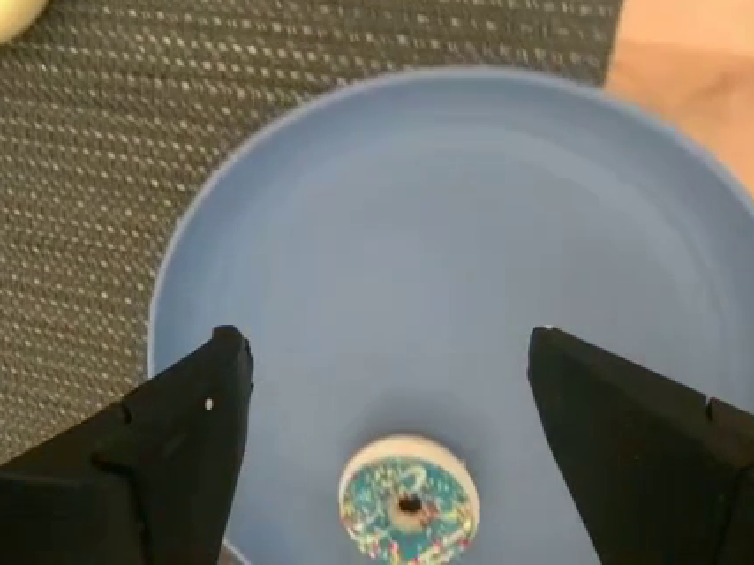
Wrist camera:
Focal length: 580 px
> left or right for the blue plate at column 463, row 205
right
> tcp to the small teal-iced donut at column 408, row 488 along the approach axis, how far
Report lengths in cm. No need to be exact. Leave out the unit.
6
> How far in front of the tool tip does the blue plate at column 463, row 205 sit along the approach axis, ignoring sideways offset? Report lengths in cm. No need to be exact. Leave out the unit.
7
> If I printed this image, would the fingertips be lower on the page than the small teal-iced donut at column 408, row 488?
no
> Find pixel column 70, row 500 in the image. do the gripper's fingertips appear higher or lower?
higher
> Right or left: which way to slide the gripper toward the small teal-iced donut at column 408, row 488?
right
